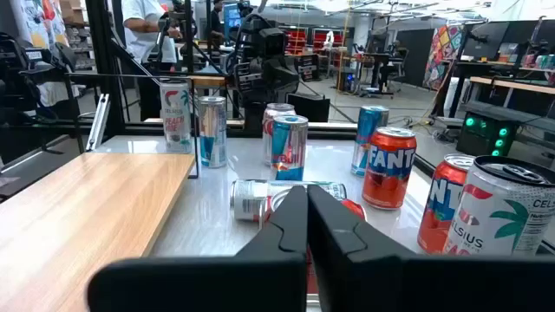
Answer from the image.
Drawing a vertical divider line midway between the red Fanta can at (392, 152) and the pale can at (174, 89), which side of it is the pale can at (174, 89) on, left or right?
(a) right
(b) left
b
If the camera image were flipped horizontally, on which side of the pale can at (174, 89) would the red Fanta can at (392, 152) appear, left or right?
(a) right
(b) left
b
